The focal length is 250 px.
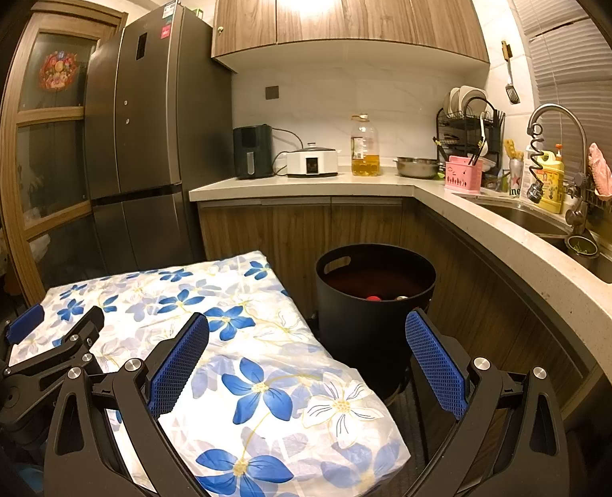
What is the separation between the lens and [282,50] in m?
0.98

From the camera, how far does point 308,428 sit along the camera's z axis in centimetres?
22.2

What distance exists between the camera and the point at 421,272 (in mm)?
452

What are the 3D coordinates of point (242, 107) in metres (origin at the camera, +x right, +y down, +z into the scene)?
(-0.417, -0.917, 1.352)

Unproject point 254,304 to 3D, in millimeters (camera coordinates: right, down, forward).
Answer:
(-102, 110, 462)

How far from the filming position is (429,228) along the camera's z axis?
78.6cm

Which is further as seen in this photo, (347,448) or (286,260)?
(286,260)

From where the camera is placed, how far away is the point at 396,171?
53.90 inches

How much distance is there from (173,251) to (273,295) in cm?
74.4

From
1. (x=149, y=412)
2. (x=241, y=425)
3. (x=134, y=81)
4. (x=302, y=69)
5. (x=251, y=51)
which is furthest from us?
(x=302, y=69)

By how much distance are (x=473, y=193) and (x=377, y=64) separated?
1.04 meters

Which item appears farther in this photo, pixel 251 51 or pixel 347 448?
pixel 251 51

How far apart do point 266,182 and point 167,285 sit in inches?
28.06

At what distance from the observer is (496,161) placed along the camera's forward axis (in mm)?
913

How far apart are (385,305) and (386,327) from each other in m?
0.05

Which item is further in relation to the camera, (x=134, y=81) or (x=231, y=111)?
(x=231, y=111)

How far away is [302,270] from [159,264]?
707 mm

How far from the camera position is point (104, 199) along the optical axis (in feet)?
3.13

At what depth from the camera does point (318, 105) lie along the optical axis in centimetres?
130.1

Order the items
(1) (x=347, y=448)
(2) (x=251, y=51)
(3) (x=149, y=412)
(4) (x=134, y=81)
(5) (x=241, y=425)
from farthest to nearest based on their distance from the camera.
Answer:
1. (2) (x=251, y=51)
2. (4) (x=134, y=81)
3. (5) (x=241, y=425)
4. (1) (x=347, y=448)
5. (3) (x=149, y=412)

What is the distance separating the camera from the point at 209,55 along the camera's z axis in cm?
93.8

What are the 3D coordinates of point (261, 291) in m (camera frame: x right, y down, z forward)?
(-0.096, 0.093, 0.515)

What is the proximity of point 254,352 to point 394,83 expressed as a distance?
5.175 ft
